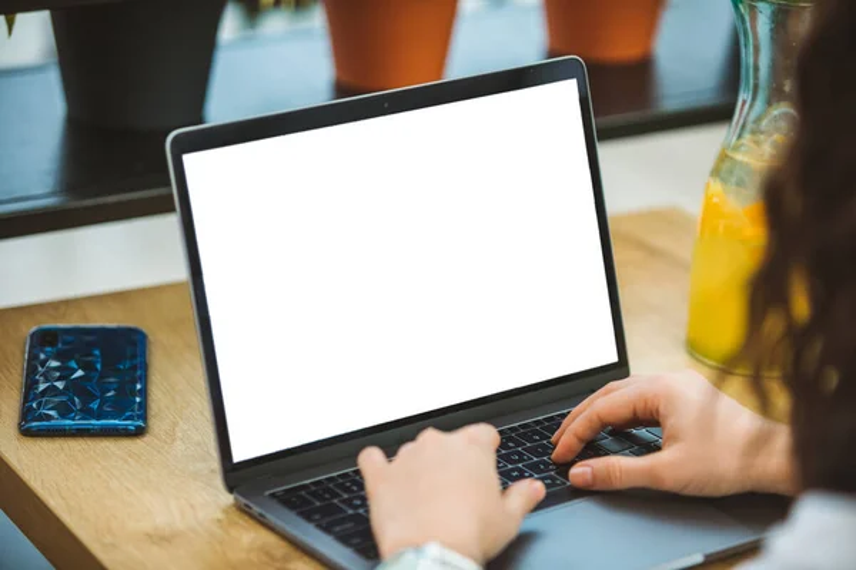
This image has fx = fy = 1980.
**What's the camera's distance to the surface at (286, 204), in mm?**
around 1124 millimeters

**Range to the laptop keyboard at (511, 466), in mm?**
around 1134 millimeters

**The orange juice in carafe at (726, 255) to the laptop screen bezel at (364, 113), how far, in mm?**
around 286 millimeters

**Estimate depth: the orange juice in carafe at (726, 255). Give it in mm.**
around 1293 millimeters

